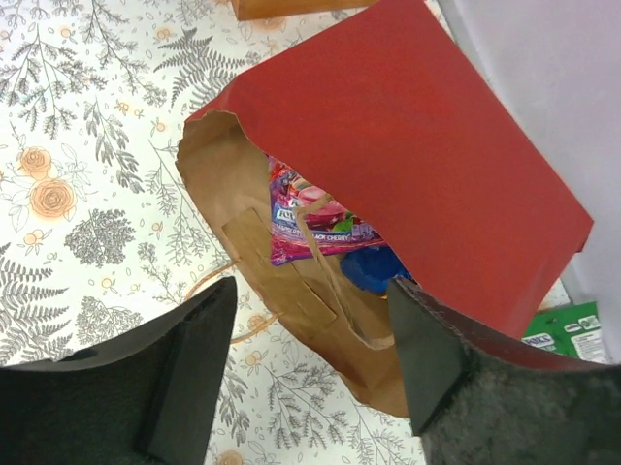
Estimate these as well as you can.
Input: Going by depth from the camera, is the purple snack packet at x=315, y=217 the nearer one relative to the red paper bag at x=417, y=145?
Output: no
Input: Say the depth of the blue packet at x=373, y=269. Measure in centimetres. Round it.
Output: 38 centimetres
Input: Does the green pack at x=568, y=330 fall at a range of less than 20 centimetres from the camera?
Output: no
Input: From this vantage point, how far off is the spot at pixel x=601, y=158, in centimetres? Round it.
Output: 43 centimetres
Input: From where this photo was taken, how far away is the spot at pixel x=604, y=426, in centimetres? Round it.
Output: 4 centimetres
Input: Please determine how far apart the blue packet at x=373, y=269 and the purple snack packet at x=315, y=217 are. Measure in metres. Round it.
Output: 0.08 metres
